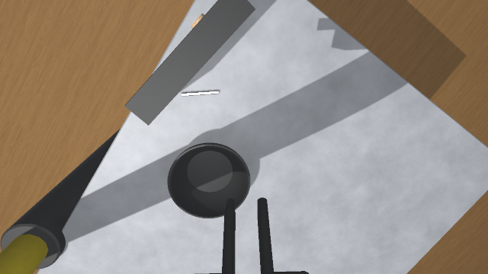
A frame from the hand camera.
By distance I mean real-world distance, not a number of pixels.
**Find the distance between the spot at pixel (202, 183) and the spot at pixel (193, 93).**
15.0 centimeters

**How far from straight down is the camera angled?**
19 degrees

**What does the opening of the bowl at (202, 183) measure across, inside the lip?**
11.9 centimeters

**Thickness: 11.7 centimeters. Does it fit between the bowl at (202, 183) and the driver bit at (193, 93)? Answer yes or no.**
no

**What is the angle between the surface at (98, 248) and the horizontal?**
0 degrees

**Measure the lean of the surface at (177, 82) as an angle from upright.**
90 degrees

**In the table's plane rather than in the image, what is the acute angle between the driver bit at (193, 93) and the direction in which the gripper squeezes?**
2 degrees

